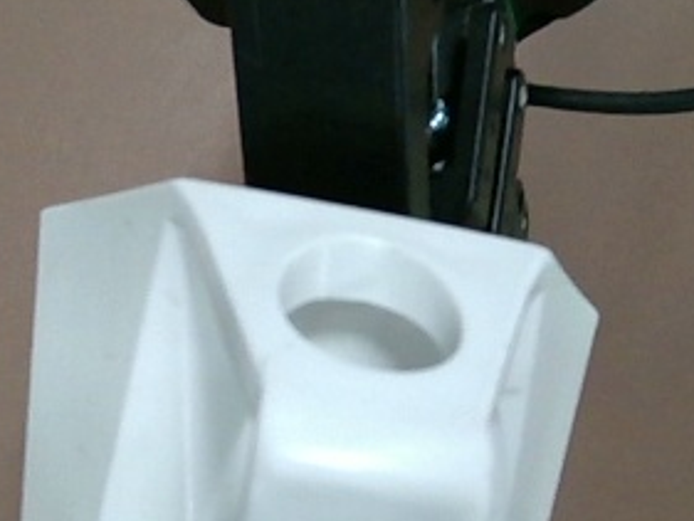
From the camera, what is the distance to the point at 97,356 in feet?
0.359

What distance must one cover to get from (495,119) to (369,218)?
3.61 inches

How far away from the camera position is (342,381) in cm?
9.7

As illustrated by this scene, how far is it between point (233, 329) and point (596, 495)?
49.3cm

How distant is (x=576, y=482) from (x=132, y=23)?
368 millimetres

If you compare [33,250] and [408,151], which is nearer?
[408,151]

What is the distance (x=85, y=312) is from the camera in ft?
0.374

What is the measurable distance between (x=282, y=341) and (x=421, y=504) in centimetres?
2.2

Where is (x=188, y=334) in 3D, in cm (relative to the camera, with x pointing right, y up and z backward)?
(-1.7, -0.8, -10.3)

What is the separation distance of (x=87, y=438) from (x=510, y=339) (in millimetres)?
50

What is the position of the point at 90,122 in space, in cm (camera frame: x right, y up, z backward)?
(-14.4, 7.6, -54.0)

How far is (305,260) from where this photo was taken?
4.21 inches

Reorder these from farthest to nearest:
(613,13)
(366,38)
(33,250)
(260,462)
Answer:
(613,13) > (33,250) > (366,38) > (260,462)

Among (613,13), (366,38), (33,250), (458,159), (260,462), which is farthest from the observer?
(613,13)

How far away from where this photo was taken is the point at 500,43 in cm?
19.6

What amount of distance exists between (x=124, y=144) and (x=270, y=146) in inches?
15.63

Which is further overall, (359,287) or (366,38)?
(366,38)

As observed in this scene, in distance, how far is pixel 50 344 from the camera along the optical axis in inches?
4.71

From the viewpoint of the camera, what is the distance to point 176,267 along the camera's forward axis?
0.343 feet

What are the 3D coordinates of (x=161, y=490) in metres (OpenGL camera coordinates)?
(-0.020, -0.025, -0.102)

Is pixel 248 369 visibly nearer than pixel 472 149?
Yes

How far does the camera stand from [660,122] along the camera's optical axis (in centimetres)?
61.6

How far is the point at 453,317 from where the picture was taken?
108 millimetres
